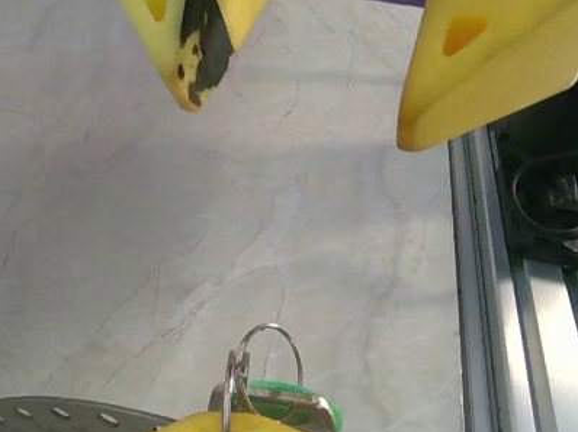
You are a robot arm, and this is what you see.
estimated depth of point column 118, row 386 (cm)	25.0
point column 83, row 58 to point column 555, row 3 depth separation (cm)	37.3
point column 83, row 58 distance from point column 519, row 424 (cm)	39.7
